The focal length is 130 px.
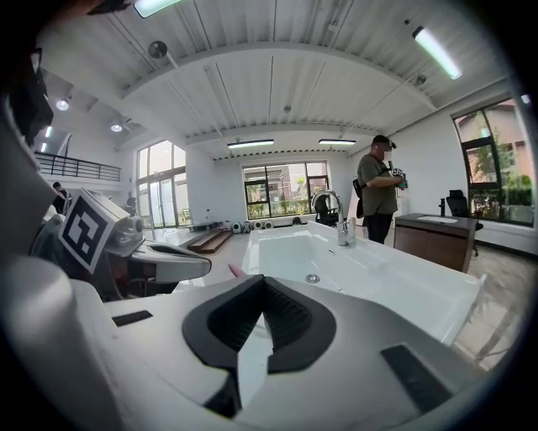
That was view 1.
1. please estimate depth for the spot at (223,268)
1.9 m.
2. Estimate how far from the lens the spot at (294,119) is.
2.3 m.
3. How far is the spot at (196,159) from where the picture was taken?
4.0 m.
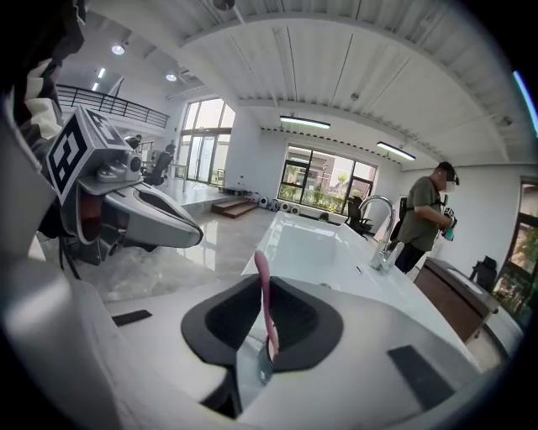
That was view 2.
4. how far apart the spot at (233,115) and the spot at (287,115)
2.9 m.
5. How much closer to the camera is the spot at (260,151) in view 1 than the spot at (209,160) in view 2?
1.0 m.
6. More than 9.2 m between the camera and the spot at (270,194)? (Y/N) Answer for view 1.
N.
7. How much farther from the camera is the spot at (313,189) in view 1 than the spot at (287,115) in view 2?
1.9 m.
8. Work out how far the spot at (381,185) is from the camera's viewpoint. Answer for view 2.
3.3 m.
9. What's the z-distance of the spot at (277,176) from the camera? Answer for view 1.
4.4 m.
